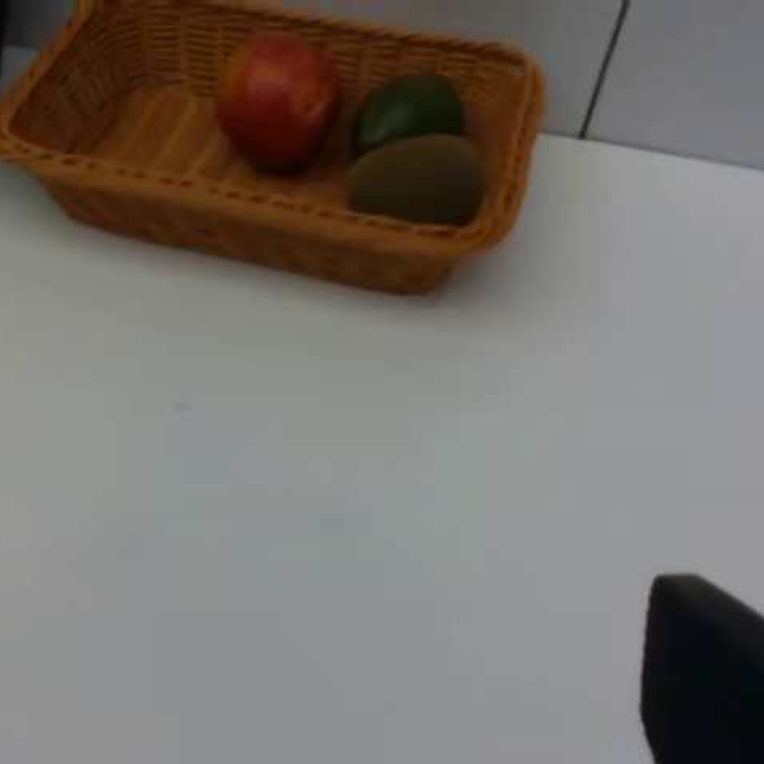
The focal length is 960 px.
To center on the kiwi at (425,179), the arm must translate right.
